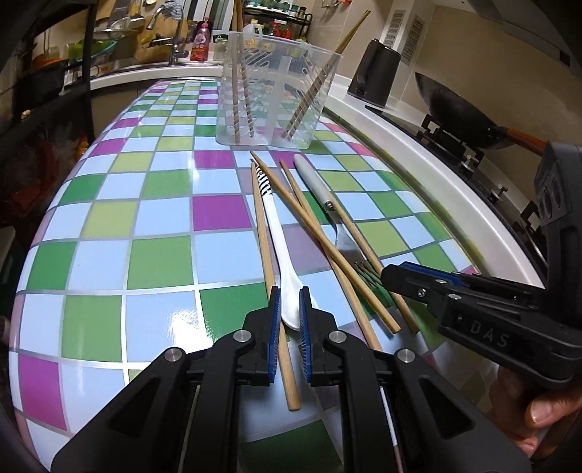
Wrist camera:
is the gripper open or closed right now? mostly closed, with a narrow gap
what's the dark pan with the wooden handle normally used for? cooking or frying food
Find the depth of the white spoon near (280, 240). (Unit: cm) 17.1cm
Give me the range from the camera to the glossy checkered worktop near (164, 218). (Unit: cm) 16.3cm
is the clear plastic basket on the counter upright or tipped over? upright
